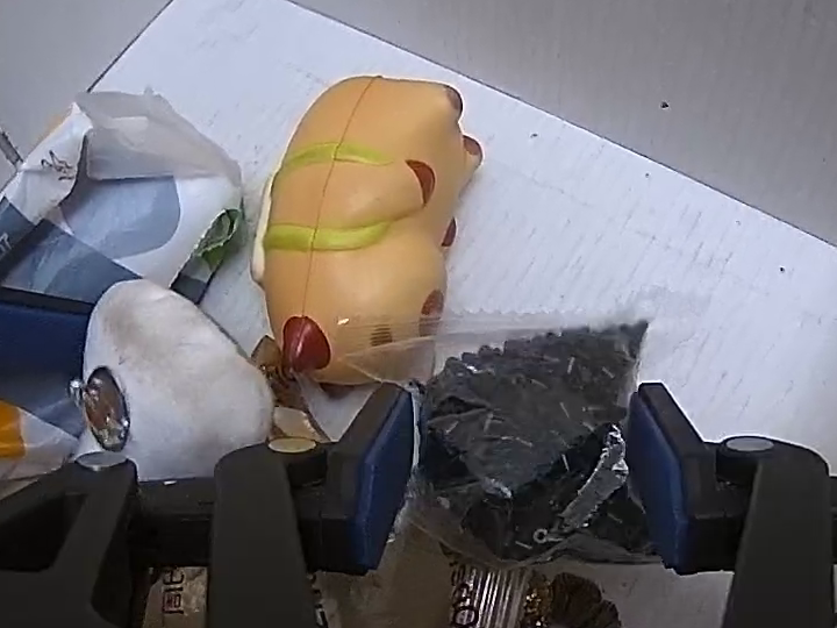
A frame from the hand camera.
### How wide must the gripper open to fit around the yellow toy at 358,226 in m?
0.044 m

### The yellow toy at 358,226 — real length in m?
0.073 m

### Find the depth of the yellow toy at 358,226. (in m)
0.191 m

